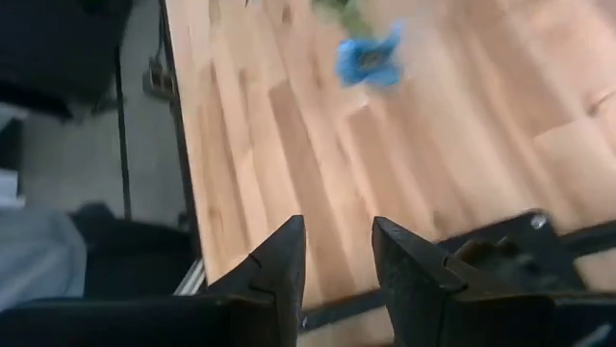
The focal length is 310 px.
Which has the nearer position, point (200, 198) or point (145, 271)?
point (200, 198)

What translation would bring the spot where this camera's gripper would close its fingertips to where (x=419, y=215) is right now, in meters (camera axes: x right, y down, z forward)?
(0.100, 0.026, 0.221)

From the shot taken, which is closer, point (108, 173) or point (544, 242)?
point (544, 242)

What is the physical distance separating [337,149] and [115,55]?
275.1 centimetres

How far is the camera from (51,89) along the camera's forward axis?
2119 mm

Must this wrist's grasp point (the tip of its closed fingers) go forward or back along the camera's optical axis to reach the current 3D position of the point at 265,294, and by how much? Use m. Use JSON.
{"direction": "back", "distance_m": 0.052}

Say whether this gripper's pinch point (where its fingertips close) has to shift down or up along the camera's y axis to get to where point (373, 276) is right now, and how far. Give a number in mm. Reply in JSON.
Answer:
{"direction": "down", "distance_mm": 94}

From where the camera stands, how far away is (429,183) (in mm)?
330

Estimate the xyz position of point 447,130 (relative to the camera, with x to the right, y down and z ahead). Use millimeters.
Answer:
(141, -46, 330)

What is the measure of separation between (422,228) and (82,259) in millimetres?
878

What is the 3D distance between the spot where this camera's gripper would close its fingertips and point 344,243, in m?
0.27

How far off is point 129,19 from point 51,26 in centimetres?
57.7

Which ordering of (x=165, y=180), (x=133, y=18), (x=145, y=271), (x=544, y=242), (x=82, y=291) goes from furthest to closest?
(x=133, y=18)
(x=165, y=180)
(x=145, y=271)
(x=82, y=291)
(x=544, y=242)

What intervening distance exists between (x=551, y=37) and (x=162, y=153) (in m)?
2.06

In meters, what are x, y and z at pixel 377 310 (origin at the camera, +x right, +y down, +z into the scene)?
(0.065, 0.141, 0.320)

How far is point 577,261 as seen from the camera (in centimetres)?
25.4

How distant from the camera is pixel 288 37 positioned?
1.526ft

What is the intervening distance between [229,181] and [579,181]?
1.365ft

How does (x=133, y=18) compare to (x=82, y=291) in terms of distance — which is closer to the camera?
(x=82, y=291)

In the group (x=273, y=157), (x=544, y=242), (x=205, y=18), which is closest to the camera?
(x=544, y=242)

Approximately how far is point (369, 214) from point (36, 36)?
8.634 ft

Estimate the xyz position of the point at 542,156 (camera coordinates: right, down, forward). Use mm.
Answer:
(209, -16, 284)

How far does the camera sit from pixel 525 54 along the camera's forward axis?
1.000 ft

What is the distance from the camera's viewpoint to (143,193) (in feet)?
6.59

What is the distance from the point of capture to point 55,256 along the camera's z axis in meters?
0.75

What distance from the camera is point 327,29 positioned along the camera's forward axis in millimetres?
430

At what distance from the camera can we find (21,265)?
0.69 metres
